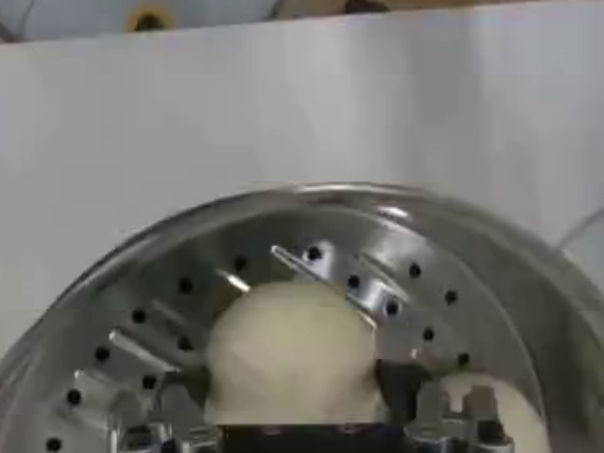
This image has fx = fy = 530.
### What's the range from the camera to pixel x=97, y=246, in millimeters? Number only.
371

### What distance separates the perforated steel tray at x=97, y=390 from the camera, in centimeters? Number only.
22.9

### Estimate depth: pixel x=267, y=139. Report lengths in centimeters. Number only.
40.8

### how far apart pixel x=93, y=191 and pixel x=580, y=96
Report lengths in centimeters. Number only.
42.3

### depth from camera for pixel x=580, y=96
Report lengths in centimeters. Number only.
48.6

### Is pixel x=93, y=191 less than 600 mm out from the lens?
yes

